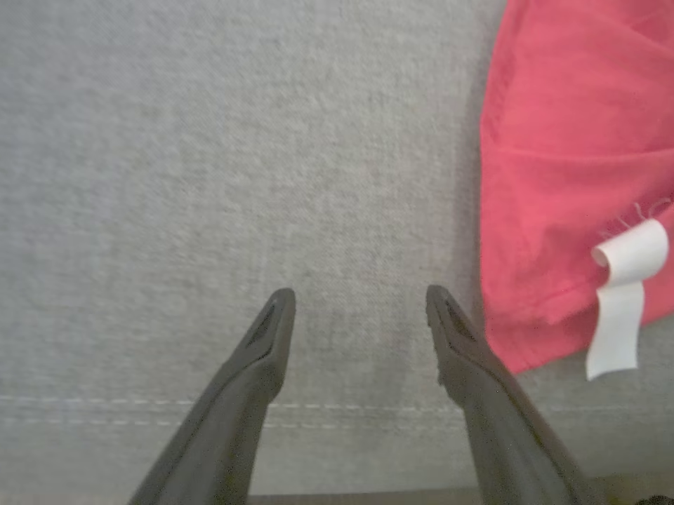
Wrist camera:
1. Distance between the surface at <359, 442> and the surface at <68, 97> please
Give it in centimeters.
14.7 cm
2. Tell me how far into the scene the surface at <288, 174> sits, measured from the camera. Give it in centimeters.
11.7 cm
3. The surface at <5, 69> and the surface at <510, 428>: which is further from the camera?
the surface at <5, 69>
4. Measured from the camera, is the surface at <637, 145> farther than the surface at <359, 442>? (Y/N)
Y
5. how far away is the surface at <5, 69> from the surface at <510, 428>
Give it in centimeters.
17.8 cm
